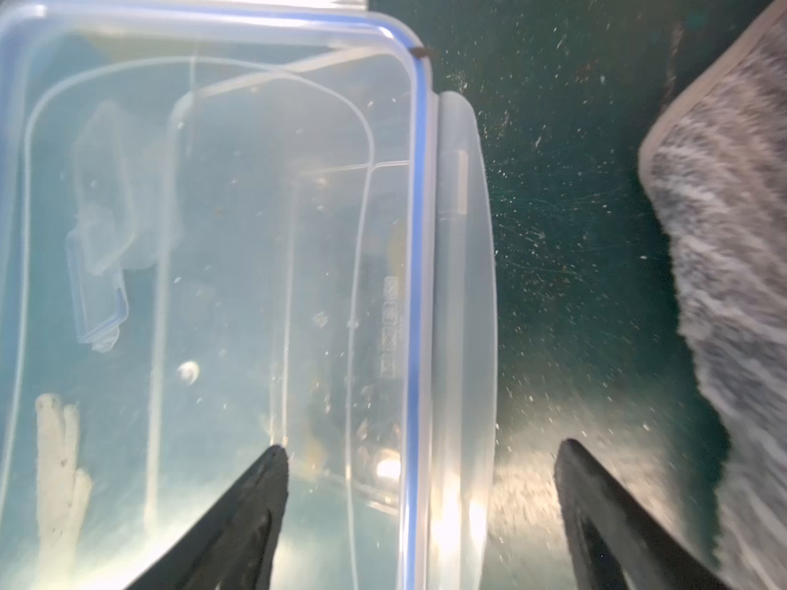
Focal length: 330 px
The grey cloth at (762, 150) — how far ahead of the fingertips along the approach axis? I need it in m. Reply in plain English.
0.063 metres.

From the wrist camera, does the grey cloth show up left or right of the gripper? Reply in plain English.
Easy: right.

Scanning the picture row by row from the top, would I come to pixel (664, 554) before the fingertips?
No.

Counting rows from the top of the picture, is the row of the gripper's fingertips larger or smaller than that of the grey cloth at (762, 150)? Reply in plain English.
The row number is larger for the gripper's fingertips.

